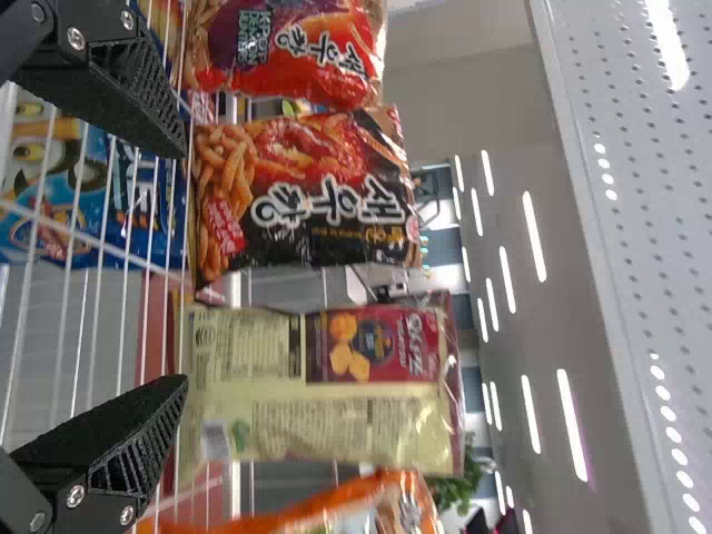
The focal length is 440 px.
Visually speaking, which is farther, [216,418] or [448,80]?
[448,80]

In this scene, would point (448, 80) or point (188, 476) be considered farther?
point (448, 80)

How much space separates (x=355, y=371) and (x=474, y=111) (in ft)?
6.805

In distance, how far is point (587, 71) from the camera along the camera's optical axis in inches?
16.40

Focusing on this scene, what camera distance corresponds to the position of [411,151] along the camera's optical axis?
245.7cm

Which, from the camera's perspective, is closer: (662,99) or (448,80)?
(662,99)

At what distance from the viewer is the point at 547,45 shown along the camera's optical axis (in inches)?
17.59

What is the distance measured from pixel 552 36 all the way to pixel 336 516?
0.491 meters

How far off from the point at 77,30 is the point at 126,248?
0.324 m

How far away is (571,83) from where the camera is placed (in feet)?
1.372

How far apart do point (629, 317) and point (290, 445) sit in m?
0.277

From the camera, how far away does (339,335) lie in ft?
1.138

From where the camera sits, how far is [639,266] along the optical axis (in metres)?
0.350

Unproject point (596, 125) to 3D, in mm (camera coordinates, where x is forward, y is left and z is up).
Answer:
(395, -214, 127)

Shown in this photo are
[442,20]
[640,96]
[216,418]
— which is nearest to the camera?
[216,418]

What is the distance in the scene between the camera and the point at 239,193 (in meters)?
0.371

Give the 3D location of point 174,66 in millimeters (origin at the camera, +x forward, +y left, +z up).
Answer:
(407, 175, 186)

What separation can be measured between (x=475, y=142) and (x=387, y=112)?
2.131m

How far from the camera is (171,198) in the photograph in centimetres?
41.0

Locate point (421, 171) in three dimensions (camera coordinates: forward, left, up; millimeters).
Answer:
(8284, -1132, 1752)

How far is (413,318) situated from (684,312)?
209 millimetres

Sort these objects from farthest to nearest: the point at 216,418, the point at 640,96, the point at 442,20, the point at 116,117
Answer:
the point at 442,20 → the point at 640,96 → the point at 216,418 → the point at 116,117

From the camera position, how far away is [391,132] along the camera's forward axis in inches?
16.46
